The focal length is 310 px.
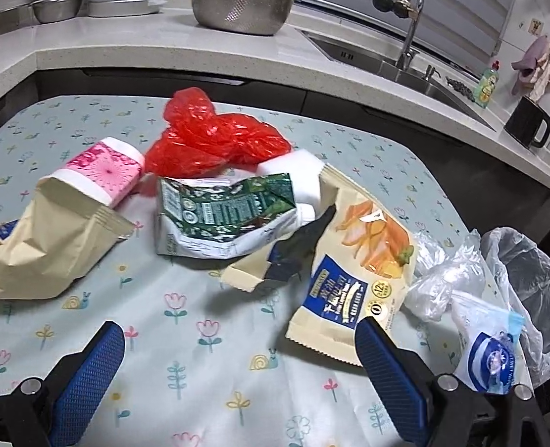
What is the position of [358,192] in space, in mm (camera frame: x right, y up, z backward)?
(67, 25, -237)

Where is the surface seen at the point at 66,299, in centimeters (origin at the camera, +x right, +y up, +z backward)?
(-14.6, -5.4, -17.3)

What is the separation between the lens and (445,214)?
14.86 inches

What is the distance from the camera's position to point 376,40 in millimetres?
935

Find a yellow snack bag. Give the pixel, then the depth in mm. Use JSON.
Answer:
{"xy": [355, 279], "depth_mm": 216}

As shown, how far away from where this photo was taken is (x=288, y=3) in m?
0.563

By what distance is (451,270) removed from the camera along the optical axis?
231 mm

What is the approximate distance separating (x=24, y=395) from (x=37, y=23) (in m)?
0.995

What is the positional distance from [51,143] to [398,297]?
15.97 inches

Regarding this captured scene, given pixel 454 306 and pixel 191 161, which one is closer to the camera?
pixel 454 306

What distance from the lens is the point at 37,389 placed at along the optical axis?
0.181ft

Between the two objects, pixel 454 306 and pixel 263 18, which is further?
pixel 263 18

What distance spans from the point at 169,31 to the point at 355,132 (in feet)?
1.352

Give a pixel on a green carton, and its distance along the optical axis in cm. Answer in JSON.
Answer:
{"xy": [226, 215], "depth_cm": 24.0}

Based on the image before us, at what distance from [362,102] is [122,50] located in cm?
43.1

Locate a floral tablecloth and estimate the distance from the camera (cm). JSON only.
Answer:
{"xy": [187, 408], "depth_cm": 15.0}

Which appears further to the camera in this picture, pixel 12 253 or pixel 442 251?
pixel 442 251

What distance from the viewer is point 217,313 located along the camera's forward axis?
0.659 feet

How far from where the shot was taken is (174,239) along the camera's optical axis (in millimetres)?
200

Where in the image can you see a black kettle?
(528, 124)

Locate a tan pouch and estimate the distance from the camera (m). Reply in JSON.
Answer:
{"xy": [38, 250], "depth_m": 0.129}

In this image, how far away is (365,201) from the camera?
0.771 feet

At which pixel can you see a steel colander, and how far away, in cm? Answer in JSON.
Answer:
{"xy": [241, 10], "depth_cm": 53.6}
